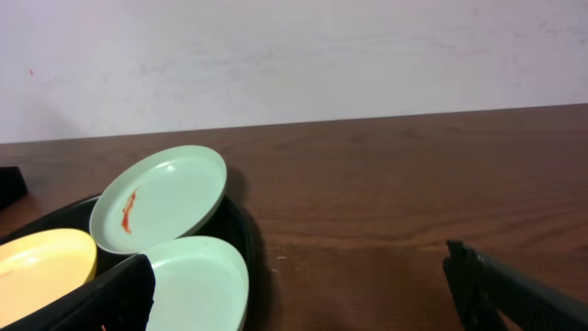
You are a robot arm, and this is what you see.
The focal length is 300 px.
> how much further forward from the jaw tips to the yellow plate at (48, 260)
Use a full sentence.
For the fingertips to be even with the yellow plate at (48, 260), the arm must advance 19.8 centimeters.
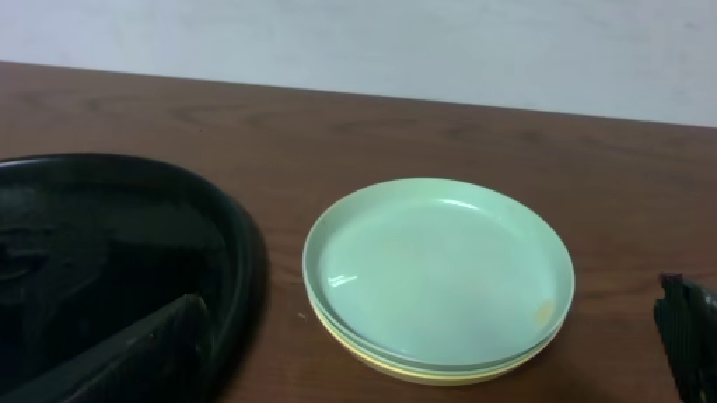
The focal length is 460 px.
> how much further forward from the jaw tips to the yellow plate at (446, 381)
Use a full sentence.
For the fingertips to be even with the yellow plate at (446, 381), the arm must advance 10.6 centimeters.
